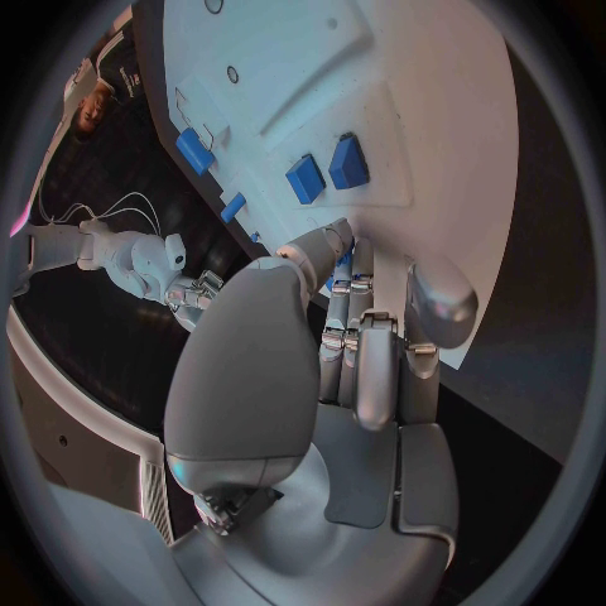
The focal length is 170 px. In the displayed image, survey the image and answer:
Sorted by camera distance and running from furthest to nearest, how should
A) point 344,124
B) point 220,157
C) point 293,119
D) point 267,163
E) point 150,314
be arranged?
point 150,314 → point 220,157 → point 267,163 → point 293,119 → point 344,124

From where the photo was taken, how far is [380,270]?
142mm

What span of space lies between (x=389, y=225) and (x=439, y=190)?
4.2cm

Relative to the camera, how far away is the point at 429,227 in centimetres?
8.0

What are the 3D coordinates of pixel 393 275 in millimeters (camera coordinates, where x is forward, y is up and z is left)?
(133, 18, -75)

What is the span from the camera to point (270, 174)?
0.152 meters

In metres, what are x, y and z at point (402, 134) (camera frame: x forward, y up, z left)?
(0.056, 0.062, -0.045)

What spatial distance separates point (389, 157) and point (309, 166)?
0.173 ft

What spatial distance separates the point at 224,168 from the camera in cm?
21.2

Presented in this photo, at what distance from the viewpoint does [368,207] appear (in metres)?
0.104

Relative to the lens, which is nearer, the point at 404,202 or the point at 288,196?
the point at 404,202

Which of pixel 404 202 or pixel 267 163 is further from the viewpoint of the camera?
pixel 267 163

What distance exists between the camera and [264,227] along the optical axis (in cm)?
26.3

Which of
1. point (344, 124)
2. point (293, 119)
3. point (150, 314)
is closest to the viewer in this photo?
point (344, 124)

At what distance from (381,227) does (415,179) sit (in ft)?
0.136

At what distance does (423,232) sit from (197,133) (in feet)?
0.902

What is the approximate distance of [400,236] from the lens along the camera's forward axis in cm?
10.1

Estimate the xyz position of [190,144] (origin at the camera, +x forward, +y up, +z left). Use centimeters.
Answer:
(17.1, 18.1, 16.5)

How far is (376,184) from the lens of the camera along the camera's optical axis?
8.5 cm

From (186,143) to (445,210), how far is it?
0.301 m

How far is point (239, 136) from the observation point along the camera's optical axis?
5.39 inches

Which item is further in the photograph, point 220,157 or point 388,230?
point 220,157

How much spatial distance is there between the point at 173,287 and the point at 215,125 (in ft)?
0.872
